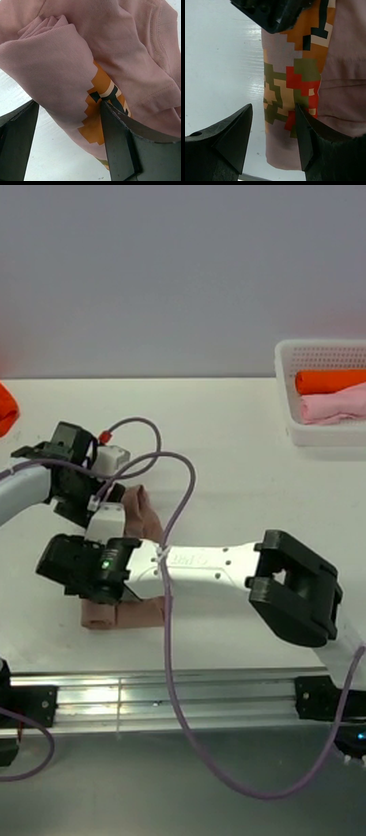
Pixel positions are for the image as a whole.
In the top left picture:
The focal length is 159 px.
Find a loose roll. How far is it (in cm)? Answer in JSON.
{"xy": [63, 55], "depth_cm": 12.6}
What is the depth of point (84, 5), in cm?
13.1
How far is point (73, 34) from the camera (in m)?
0.13
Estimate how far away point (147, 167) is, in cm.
5.8
